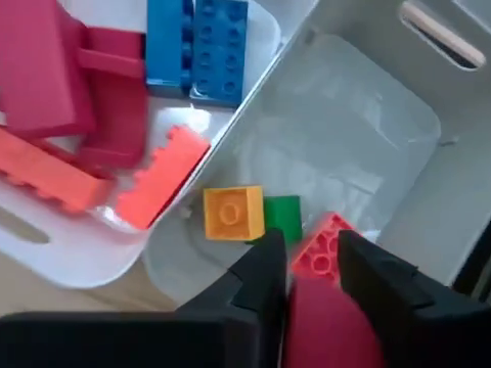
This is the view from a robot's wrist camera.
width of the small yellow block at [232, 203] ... 3.7 cm
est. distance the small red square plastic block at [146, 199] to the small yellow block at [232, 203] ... 4.9 cm
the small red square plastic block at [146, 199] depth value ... 18.6 cm
